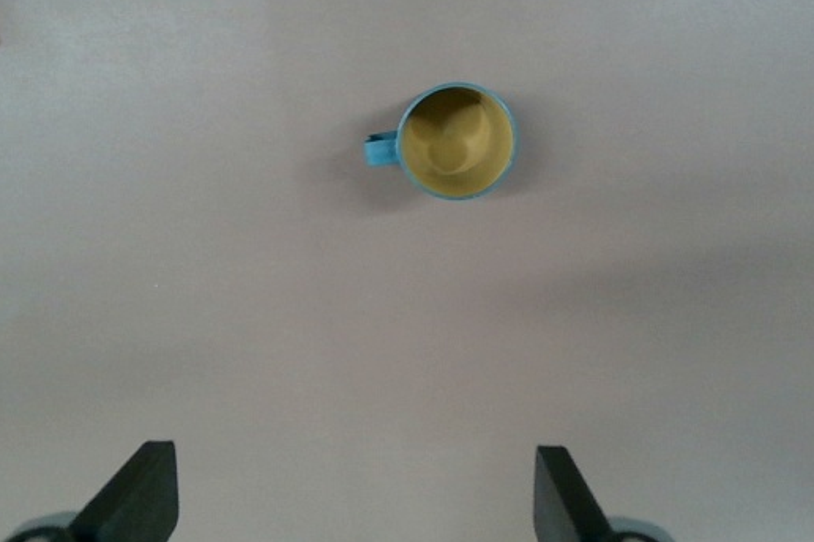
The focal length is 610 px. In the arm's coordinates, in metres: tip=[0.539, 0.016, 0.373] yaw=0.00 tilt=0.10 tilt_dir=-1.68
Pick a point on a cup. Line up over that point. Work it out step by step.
Cup: pixel (451, 144)
Going straight down, the gripper lands at: (389, 213)
Gap right in the picture ≈ 0.054 m
Gap up in the picture ≈ 0.059 m
Picture right, in the arm's axes = (cos(yaw), sin(yaw)) = (cos(0.00), sin(0.00)) = (1.000, 0.000)
Picture up, in the arm's axes = (-sin(yaw), cos(yaw)) = (0.000, 1.000)
Move = gap right × picture right + gap up × picture up = 0.054 × (1.000, 0.000) + 0.059 × (0.000, 1.000) = (0.054, 0.059) m
Target = tip + move = (0.539, 0.016) + (0.054, 0.059) = (0.593, 0.075) m
Distance to move = √(0.054² + 0.059²) = 0.080 m
Lined up to begin with (within 0.02 m)? 0.080 ≥ 0.02, so no
